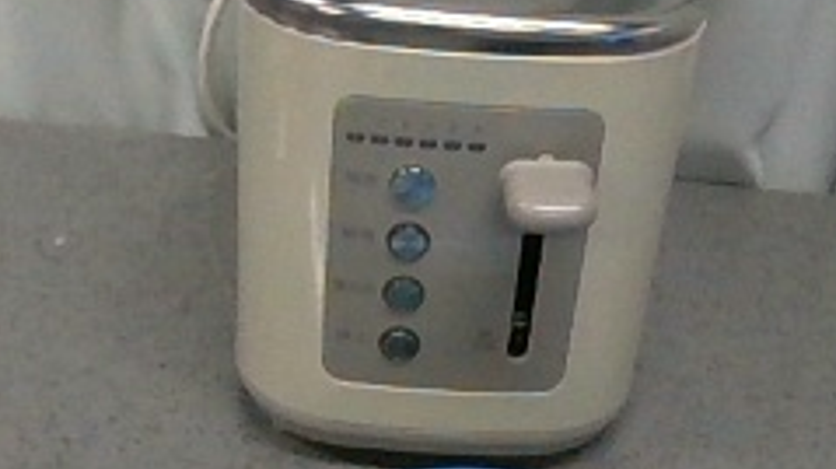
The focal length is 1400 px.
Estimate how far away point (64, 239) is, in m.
0.646
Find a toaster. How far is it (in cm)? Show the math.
Position in the image: (529, 1)
Endpoints: (241, 116), (677, 142)
Size in pixels = sqrt((677 - 241)^2 + (142 - 116)^2) = 437 px
Actual size ≈ 14.1 cm
Distance = focal length * actual size / size in pixels = 1400 * 14.1 / 437 = 45.2 cm
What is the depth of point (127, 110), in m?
0.747
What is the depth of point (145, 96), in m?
0.743
